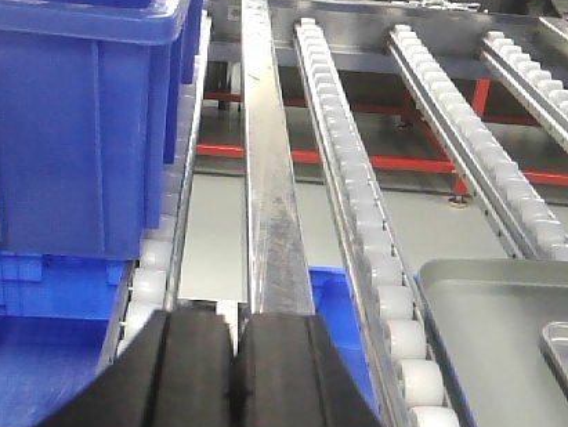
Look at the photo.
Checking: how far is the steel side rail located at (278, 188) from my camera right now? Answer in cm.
58.7 centimetres.
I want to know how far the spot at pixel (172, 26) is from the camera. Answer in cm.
35.7 centimetres.
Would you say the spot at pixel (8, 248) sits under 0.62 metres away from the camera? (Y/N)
Y.
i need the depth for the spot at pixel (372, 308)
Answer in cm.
45.9 centimetres.
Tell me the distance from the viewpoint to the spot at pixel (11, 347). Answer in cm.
115.4 centimetres.
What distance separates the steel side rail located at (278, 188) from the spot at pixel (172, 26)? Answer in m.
0.249 metres.
